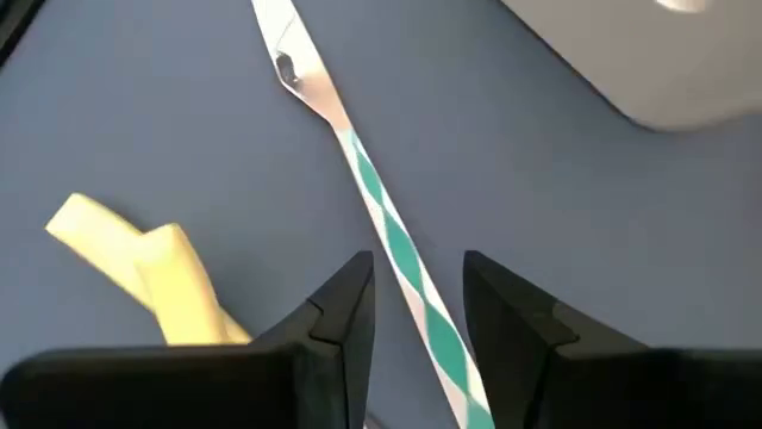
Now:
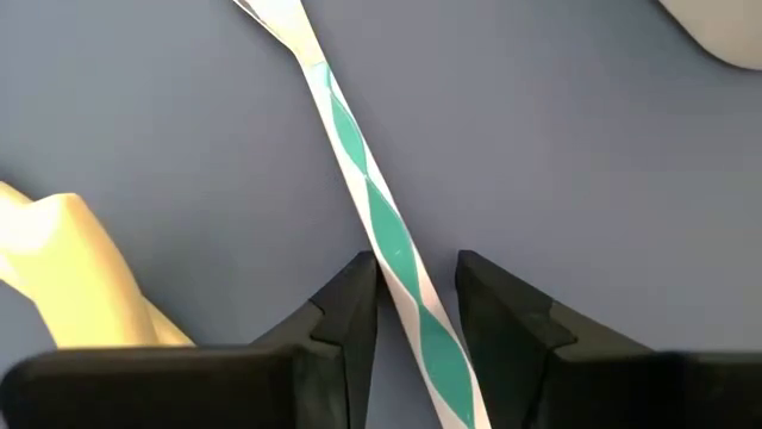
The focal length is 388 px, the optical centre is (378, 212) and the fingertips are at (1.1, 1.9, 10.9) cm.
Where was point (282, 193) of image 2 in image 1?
[322, 222]
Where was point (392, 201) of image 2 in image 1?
[402, 224]
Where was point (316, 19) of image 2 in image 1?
[344, 99]
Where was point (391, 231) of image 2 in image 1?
[401, 245]
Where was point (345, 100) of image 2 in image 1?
[365, 154]
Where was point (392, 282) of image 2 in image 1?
[404, 287]
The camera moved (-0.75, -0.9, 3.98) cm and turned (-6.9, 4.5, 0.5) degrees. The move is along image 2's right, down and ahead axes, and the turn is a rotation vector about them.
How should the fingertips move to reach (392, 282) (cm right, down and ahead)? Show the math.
In image 1: (404, 287)
Lens distortion: small
Without the rotation = (404, 287) rotated by (6.9, -4.5, -0.5) degrees = (374, 239)
Parallax in y = 239 - 282 = -43 px
Pixels from centre = 239 - 212 = 27 px
Depth = (focal length * move down - pixels from centre * move ahead) / parallax = (388 * (-0.9) - 27 * 3.98) / (-43) = (-349.2 - 107.46) / (-43) = -456.66 / (-43) = 10.6 cm
Right of the camera = (x - centre x) * depth / focal length = (392 - 378) * 10.6 / 388 = 0.4 cm
Down from the camera = (y - centre y) * depth / focal length = (282 - 212) * 10.6 / 388 = 1.9 cm
From the fingertips = (right, down, depth) - fingertips = (0.4, 1.9, 10.6) - (1.1, 1.9, 10.9) = (-0.7, 0.0, -0.3) cm
Between the fingers? yes
